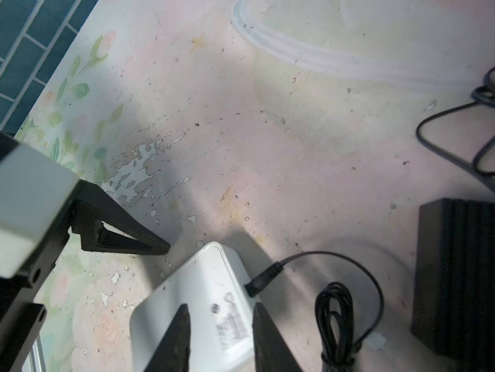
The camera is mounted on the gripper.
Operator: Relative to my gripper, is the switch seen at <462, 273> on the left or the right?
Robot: right
